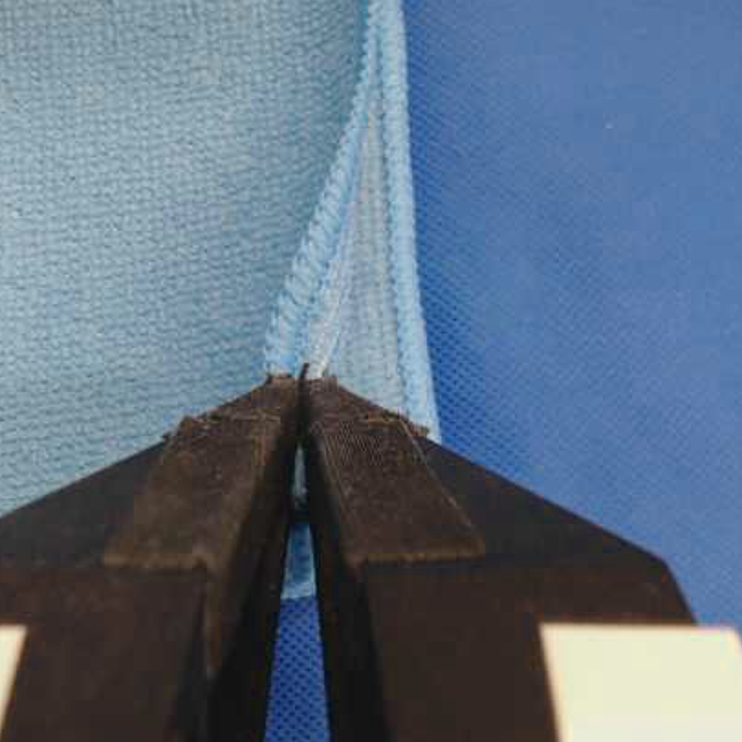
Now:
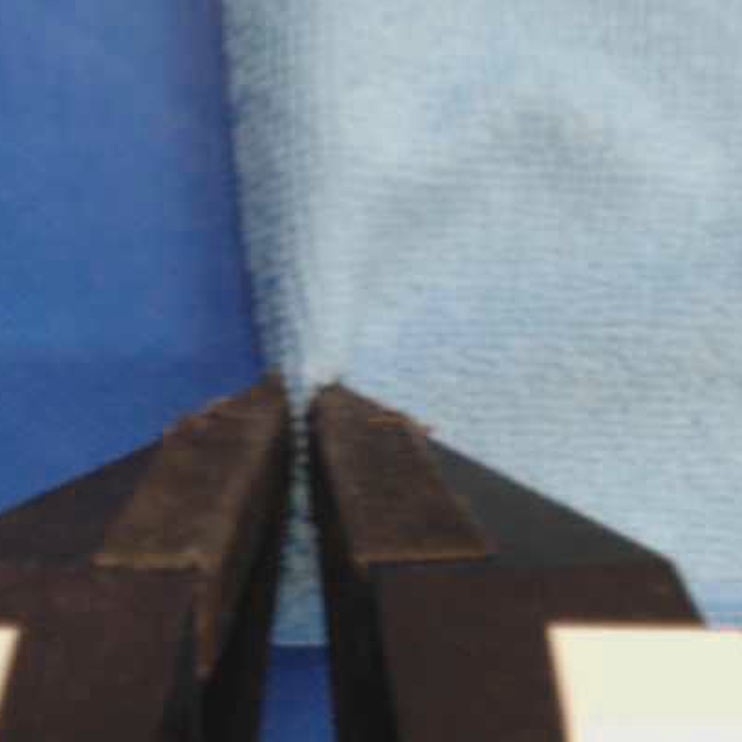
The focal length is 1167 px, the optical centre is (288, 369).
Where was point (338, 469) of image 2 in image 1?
on the gripper
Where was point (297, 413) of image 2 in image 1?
moved
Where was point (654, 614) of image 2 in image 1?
on the gripper
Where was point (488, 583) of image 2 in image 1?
on the gripper
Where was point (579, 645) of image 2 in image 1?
on the gripper
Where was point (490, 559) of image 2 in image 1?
on the gripper
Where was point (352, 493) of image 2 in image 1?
on the gripper
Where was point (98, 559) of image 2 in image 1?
on the gripper
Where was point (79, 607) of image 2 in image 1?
on the gripper
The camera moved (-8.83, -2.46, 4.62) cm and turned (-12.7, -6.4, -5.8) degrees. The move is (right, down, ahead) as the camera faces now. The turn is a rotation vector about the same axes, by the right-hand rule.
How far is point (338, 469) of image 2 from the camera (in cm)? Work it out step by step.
Same point in image 1: it moves with the camera, so can't triangulate
Depth by eye ≈ 10.8 cm
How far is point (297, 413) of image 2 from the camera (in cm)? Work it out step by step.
Same point in image 1: it moved, so can't triangulate
Depth by eye ≈ 13.9 cm
